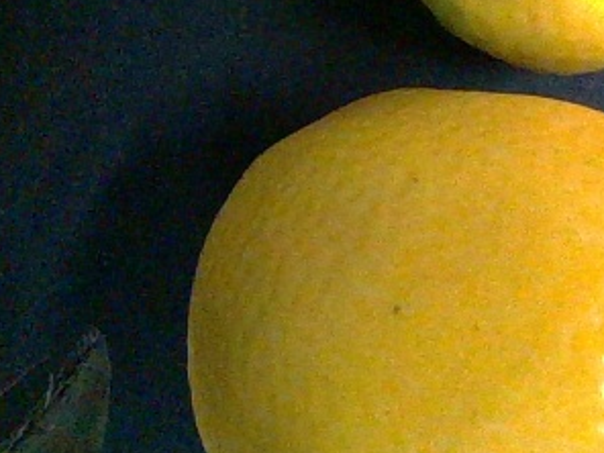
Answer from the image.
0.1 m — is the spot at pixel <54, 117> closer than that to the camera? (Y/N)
N
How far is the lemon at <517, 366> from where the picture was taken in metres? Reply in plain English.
Close to 0.075 m.
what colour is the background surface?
The background is a dark navy blue, nearly black in places.
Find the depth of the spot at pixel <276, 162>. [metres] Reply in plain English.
The depth is 0.102 m.
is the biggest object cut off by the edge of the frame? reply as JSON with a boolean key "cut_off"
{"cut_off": true}
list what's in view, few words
two yellow citrus-like fruits, a pointed greenish-grey piece at lower left, dark surface
